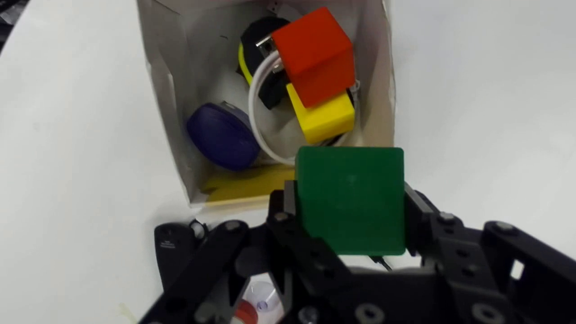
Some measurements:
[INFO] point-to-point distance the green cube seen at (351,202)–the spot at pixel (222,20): 253 mm
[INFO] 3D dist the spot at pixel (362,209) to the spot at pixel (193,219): 278 mm
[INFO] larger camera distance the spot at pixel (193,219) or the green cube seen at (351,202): The spot at pixel (193,219)
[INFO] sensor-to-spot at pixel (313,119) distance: 280 mm
